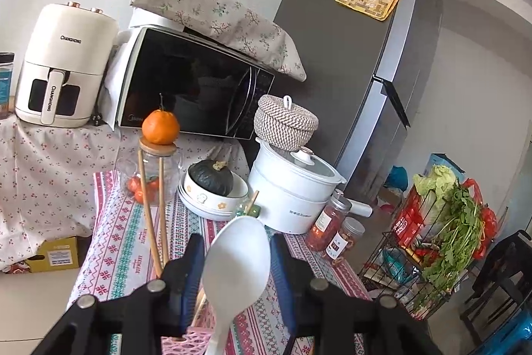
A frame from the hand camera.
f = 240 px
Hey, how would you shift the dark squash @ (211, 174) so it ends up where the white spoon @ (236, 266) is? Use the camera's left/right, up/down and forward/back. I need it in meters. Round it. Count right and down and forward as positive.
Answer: 0.05, 0.06, -0.38
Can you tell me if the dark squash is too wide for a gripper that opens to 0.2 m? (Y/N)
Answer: N
